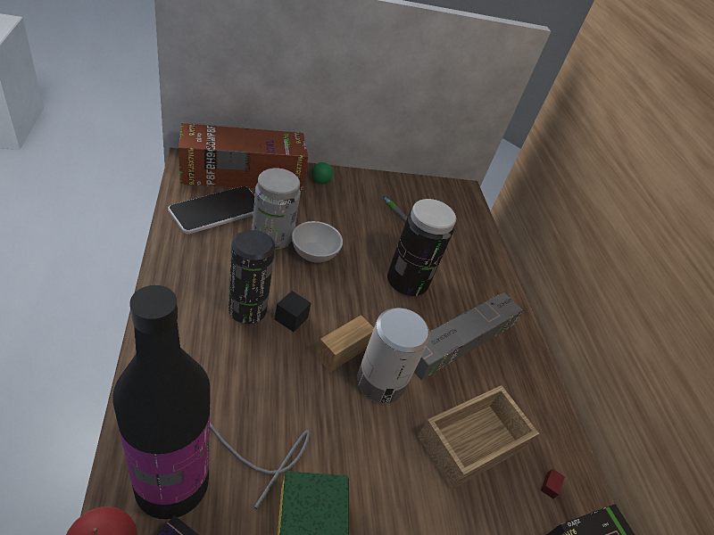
am i right that the phone at x=213, y=209 is further from camera than the can at x=393, y=354
Answer:
Yes
Which has more distance from the camera: the tray at x=477, y=435 or the bowl at x=317, y=241?
Answer:
The bowl
Does the spot at pixel x=65, y=424 or the spot at pixel x=332, y=284 sit farther from the camera?
Answer:
The spot at pixel x=65, y=424
How much more distant from the viewpoint is the spot at pixel x=115, y=285 than the spot at pixel x=328, y=509, in inches?
Answer:
Approx. 53.2 inches
The spot at pixel x=411, y=20 or the spot at pixel x=283, y=391: which one is nearer the camera?
Answer:
The spot at pixel x=283, y=391
Depth to the spot at pixel x=259, y=8, please. (in inches)
Answer:
Approx. 32.1 inches
The spot at pixel x=283, y=391 from the can at x=393, y=354, distance, in inches?
Answer:
Approx. 6.2 inches
Please give distance of the spot at pixel x=332, y=284 from the spot at pixel x=259, y=8. (in inches)
Answer:
Approx. 17.3 inches
